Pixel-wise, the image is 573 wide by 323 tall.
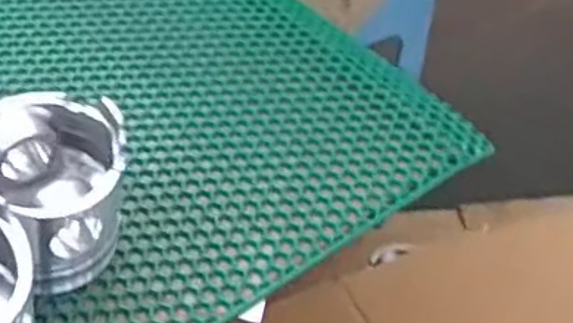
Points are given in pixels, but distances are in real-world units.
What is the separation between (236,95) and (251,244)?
12.9 centimetres

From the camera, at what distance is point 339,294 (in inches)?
35.78

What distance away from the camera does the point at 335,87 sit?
0.64 m

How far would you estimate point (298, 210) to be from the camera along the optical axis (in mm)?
566

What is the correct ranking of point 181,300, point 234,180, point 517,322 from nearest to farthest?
point 181,300 → point 234,180 → point 517,322

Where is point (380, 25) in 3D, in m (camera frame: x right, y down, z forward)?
(0.122, -0.178, 1.142)

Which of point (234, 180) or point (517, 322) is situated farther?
point (517, 322)

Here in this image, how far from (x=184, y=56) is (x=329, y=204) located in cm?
16.1

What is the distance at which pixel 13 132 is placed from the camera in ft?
1.57

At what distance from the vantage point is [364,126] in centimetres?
62.4

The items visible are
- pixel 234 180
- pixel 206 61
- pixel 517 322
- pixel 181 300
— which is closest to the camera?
pixel 181 300

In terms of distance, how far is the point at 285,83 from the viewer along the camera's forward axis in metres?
0.64

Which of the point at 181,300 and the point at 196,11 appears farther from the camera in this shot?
the point at 196,11

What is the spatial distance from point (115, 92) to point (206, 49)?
3.32 inches

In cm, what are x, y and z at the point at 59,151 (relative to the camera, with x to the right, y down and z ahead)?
(-14.0, -0.6, 51.3)

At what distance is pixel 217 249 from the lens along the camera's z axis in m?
0.53

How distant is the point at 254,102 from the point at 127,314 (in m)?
0.20

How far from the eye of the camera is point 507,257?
964mm

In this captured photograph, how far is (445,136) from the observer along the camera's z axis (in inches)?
24.77

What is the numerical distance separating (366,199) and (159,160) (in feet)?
0.46

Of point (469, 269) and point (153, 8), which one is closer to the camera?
point (153, 8)

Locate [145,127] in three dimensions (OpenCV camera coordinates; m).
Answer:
(-0.098, -0.023, 0.586)

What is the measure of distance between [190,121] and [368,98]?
136 mm
